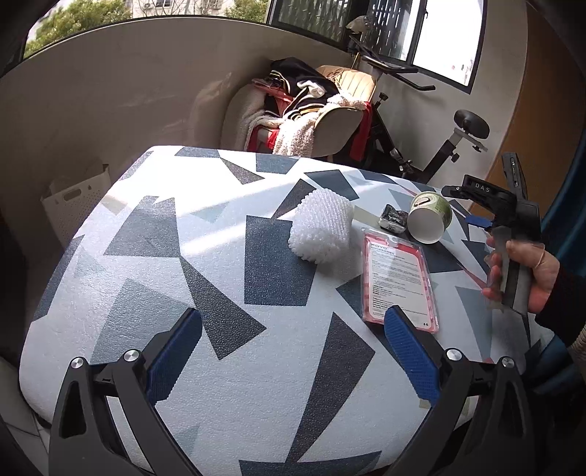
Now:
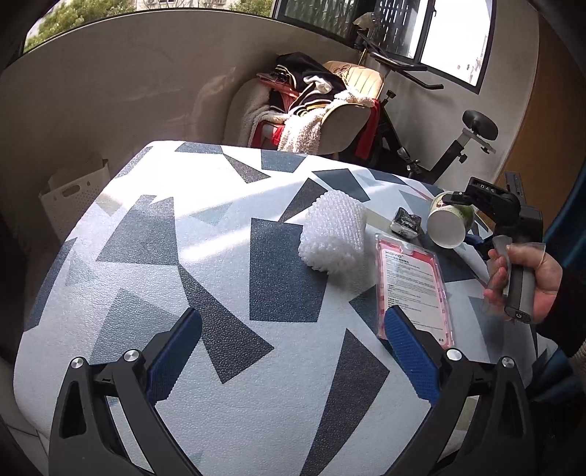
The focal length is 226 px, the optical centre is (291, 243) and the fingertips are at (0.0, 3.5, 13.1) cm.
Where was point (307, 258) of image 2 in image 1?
[296, 249]
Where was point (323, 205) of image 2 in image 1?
[310, 202]
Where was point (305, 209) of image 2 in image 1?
[296, 206]
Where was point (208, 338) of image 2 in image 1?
[207, 319]
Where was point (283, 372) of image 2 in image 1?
[274, 350]
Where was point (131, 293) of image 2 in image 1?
[137, 282]
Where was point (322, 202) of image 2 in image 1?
[310, 199]
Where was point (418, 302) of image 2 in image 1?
[402, 289]
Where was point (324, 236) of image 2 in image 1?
[311, 228]
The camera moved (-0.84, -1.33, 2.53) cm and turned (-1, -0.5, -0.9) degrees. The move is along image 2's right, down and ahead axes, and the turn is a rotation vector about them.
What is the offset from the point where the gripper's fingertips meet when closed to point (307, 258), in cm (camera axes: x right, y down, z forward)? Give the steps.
Match in image 1: (296, 249)
Lens distortion: small
Corrected for the turn = (296, 249) rotated by (1, 0.5, 0.9) degrees = (298, 245)
Disparity in y = 245 − 258 = -13 px
Pixels from centre = 245 − 243 = 2 px
Depth = (focal length × move down − pixels from centre × move ahead) / disparity = (226 × (-1.33) − 2 × 2.53) / (-13) = (-300.58 − 5.06) / (-13) = -305.64 / (-13) = 23.5 cm
Right of the camera = (x − centre x) × depth / focal length = (307 − 291) × 23.5 / 226 = 1.7 cm
Down from the camera = (y − centre y) × depth / focal length = (258 − 243) × 23.5 / 226 = 1.6 cm
From the fingertips = (right, down, depth) − fingertips = (1.7, 1.6, 23.5) − (0.0, 3.5, 13.1) = (1.7, -1.9, 10.4) cm
Between the fingers? no
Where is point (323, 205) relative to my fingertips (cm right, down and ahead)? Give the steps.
Match in image 1: (310, 202)
Lens distortion: small
Corrected for the turn = (310, 202) rotated by (1, 0.5, 0.9) degrees = (313, 198)
Disparity in x = 313 − 323 = -10 px
Pixels from centre = 313 − 291 = 22 px
Depth = (focal length × move right − pixels from centre × move ahead) / disparity = (226 × (-0.84) − 22 × 2.53) / (-10) = (-189.84 − 55.66) / (-10) = -245.5 / (-10) = 24.6 cm
Right of the camera = (x − centre x) × depth / focal length = (323 − 291) × 24.6 / 226 = 3.5 cm
Down from the camera = (y − centre y) × depth / focal length = (205 − 243) × 24.6 / 226 = -4.1 cm
From the fingertips = (right, down, depth) − fingertips = (3.5, -4.1, 24.6) − (0.0, 3.5, 13.1) = (3.5, -7.6, 11.5) cm
Between the fingers? no
